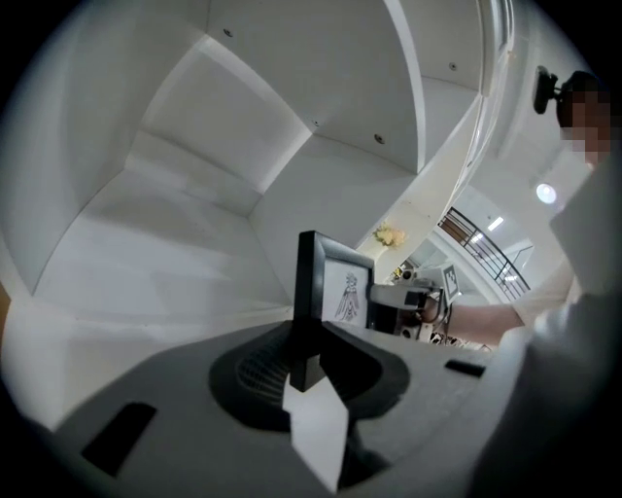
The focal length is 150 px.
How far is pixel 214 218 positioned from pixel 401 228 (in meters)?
0.862

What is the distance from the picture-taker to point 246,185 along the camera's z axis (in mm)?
273

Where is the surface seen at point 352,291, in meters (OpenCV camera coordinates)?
(0.043, 0.044, 0.146)

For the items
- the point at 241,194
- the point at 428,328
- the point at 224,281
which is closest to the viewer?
the point at 224,281

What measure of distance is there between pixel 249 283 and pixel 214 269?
4.7cm

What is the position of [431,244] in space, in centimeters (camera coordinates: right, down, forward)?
(363.6, -13.0, 367.1)

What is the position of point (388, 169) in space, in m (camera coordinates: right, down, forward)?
(0.096, -0.099, 0.157)

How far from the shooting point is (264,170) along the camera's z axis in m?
0.293

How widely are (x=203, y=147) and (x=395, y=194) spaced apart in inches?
12.39

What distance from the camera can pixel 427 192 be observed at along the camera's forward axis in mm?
510

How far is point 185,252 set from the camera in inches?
5.32

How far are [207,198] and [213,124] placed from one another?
0.136 metres

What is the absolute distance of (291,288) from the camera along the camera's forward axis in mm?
211

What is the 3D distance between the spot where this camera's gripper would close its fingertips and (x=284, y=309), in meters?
0.094

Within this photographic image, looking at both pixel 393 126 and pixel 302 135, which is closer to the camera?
pixel 393 126

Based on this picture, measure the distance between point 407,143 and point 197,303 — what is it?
25.0 centimetres

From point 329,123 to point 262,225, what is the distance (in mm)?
210

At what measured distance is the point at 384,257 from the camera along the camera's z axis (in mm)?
776

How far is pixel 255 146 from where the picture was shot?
24.8 cm

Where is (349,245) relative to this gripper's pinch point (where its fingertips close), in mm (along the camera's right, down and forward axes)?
(39, -57, 63)

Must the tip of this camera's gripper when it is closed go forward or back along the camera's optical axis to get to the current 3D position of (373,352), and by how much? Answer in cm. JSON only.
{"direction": "back", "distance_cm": 5.1}

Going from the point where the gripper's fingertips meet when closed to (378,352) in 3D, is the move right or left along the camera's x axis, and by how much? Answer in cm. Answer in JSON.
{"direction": "right", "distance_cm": 2.5}

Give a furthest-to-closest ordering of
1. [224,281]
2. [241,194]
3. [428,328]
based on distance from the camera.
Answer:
[241,194] > [428,328] > [224,281]

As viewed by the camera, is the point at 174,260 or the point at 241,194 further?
the point at 241,194

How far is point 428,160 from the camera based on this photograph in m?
0.133

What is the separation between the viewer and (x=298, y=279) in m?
0.107

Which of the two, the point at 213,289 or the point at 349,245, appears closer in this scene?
the point at 213,289
